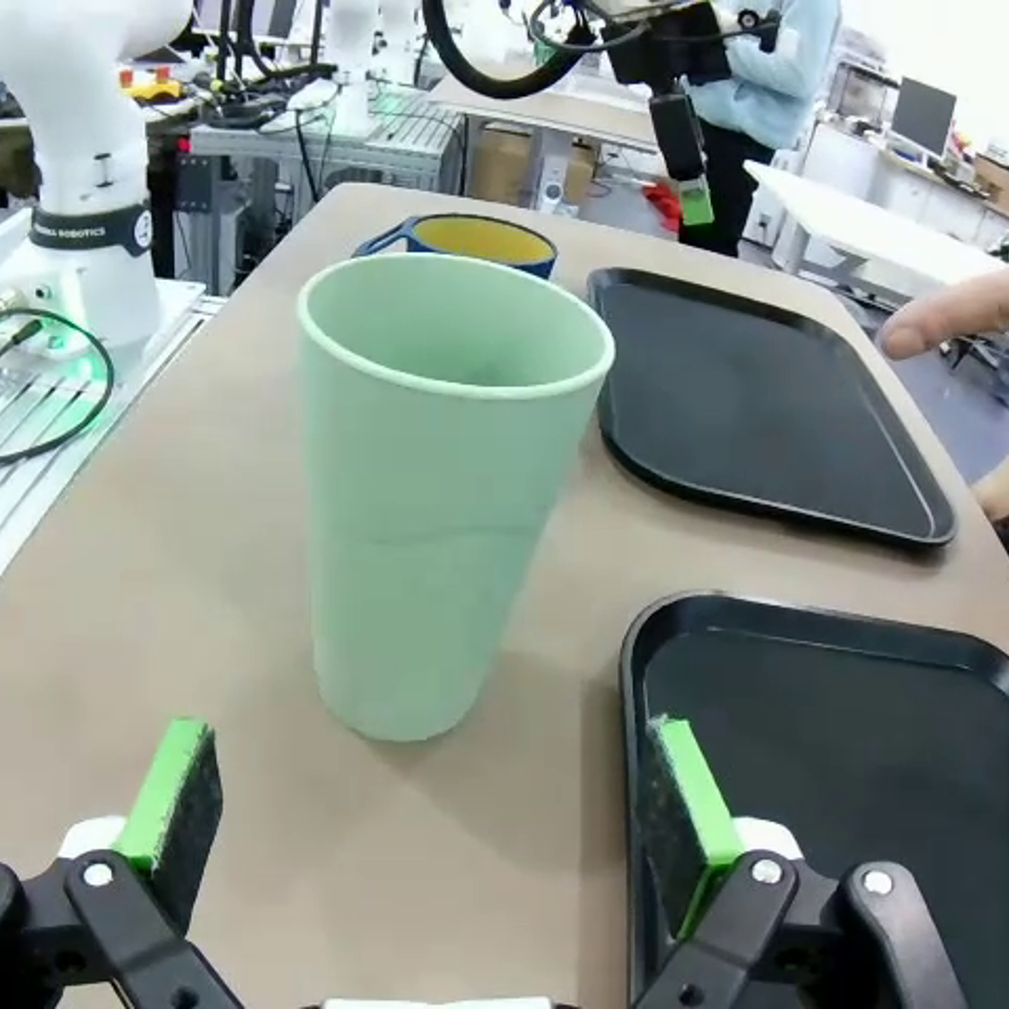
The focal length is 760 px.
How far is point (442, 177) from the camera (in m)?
1.664
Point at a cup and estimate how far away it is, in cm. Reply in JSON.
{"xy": [476, 236], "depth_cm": 38.8}
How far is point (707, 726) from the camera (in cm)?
29.7
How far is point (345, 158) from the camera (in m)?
1.551
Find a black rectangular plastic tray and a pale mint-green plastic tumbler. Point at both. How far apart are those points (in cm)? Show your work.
Black rectangular plastic tray: at (900, 745), depth: about 29.6 cm
Pale mint-green plastic tumbler: at (476, 345), depth: about 24.6 cm
Gap across the image: about 26.1 cm
Depth gap = 29.6 - 24.6 = 5.0 cm
Total distance = sqrt(gap across the image^2 + depth gap^2) = sqrt(26.1^2 + 5.0^2) = 26.6 cm
